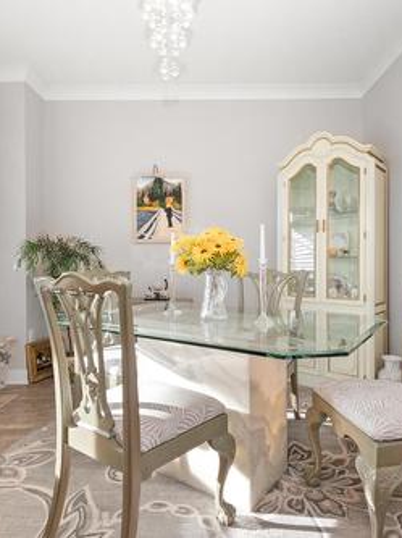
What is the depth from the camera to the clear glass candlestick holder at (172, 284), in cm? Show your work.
Edges: (173, 260), (172, 315)
Real size across the line of sight ≈ 33.5 cm
Size in the image = √((173 - 172)² + (315 - 260)²) = 55 px
Focal length ≈ 410 px
Distance = focal length · real size / size in the image = 410 · 33.5 / 55 = 249.7 cm
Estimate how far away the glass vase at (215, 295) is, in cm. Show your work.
Edges: (217, 270), (213, 319)
Real size across the line of sight ≈ 26.4 cm
Size in the image = √((217 - 213)² + (319 - 270)²) = 49 px
Distance = focal length · real size / size in the image = 410 · 26.4 / 49 = 220.9 cm
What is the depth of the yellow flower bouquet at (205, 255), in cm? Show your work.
Edges: (172, 249), (244, 252)
Real size across the line of sight ≈ 36.8 cm
Size in the image = √((244 - 172)² + (252 - 249)²) = 72 px
Distance = focal length · real size / size in the image = 410 · 36.8 / 72 = 209.6 cm
